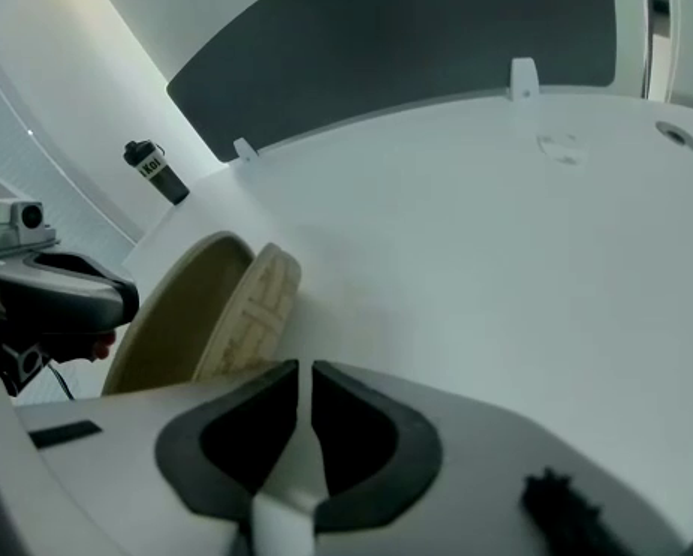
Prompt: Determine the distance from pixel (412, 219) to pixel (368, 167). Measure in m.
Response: 0.108

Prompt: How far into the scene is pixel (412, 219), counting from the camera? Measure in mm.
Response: 189

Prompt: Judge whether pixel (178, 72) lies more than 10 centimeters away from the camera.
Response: Yes

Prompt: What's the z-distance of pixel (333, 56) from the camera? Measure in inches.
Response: 9.5

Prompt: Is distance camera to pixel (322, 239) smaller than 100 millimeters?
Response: No

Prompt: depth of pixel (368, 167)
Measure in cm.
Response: 25.2

